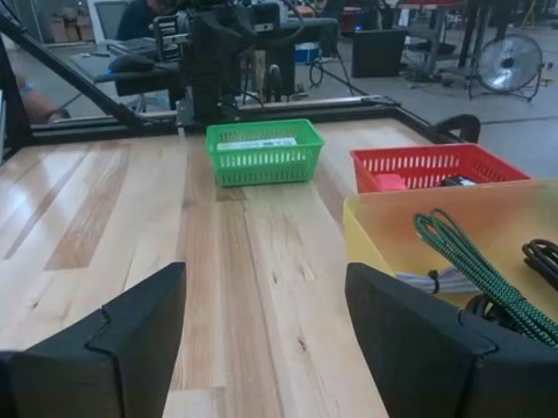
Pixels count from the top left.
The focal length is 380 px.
**Ignoring left-right and up-down, how far ahead of the fingers along the gripper's axis is the green bin at pixel (265,164)?**
38.6 cm from the fingertips.

**Is the arm lined up on the green bin at pixel (265,164), give or take 3 cm?**
No

